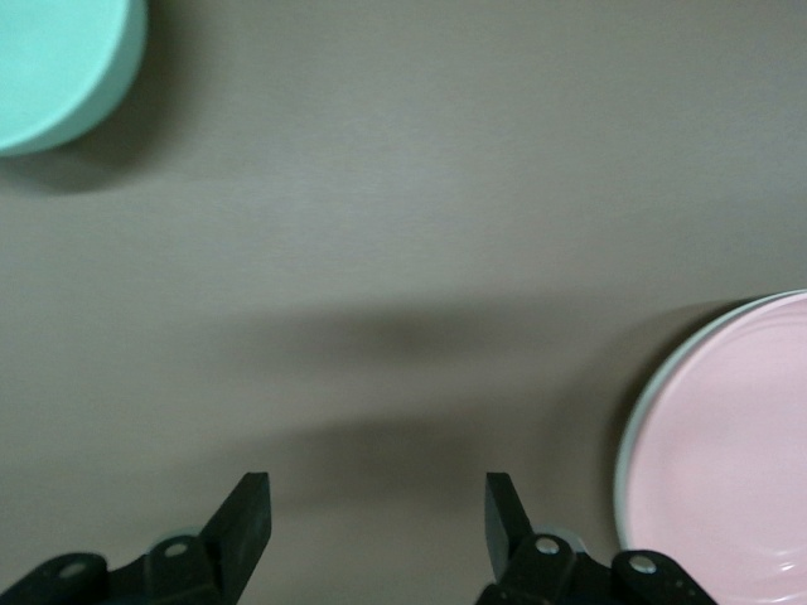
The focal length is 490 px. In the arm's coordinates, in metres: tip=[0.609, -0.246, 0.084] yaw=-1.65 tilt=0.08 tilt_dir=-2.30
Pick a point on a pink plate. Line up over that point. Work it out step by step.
Pink plate: at (730, 466)
Where the gripper would land: (377, 405)
Error right in the image ≈ 0.191 m
Error up in the image ≈ -0.041 m
Image right, in the arm's axes = (cos(yaw), sin(yaw)) = (cos(-1.65), sin(-1.65)) = (-0.079, -0.997)
Image up, in the arm's axes = (-sin(yaw), cos(yaw)) = (0.997, -0.079)
Move = error right × image right + error up × image up = 0.191 × (-0.079, -0.997) + (-0.041) × (0.997, -0.079) = (-0.056, -0.187) m
Target = tip + move = (0.609, -0.246) + (-0.056, -0.187) = (0.553, -0.433) m
Length of the move = √((-0.056)² + (-0.187)²) = 0.195 m
Lined up before the move (within 0.02 m)? 0.195 ≥ 0.02, so no
